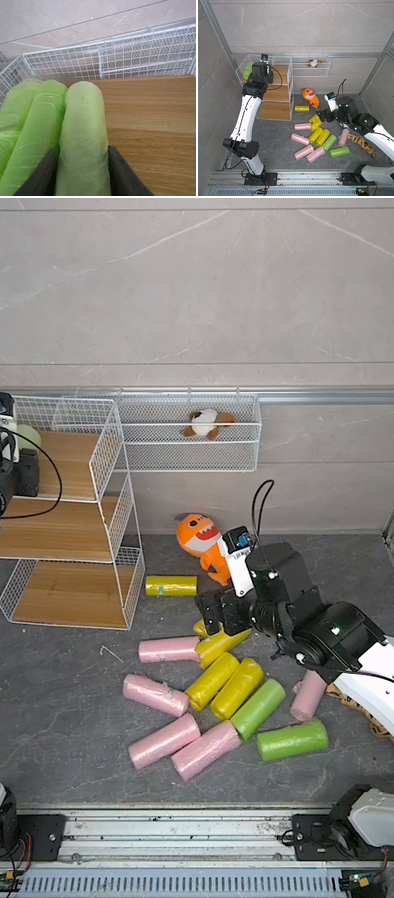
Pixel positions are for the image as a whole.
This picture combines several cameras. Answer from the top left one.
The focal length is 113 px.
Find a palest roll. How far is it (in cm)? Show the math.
Pixel: (83, 120)
Edges: (60, 138), (107, 138)
Size in the image = 107 - 60 = 47 px
Real size ≈ 4.2 cm
Distance = focal length × real size / size in the image = 113 × 4.2 / 47 = 10.1 cm
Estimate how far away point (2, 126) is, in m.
0.127
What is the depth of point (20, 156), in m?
0.096
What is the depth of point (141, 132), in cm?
13.5
